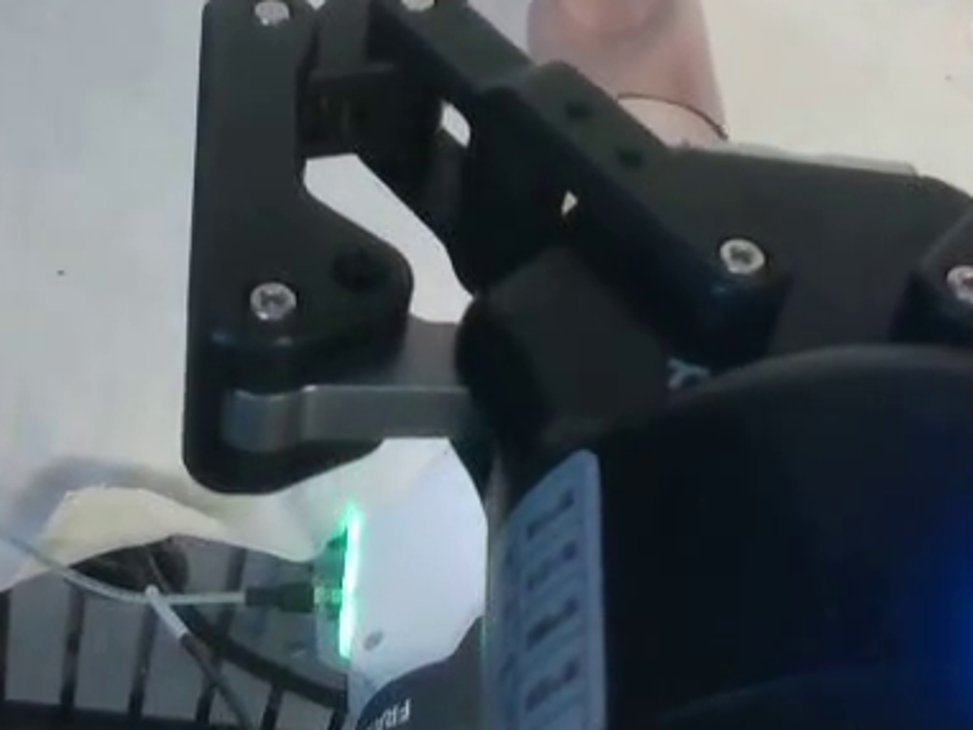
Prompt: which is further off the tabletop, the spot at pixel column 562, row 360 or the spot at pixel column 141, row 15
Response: the spot at pixel column 562, row 360

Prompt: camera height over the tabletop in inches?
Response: 18.3 inches

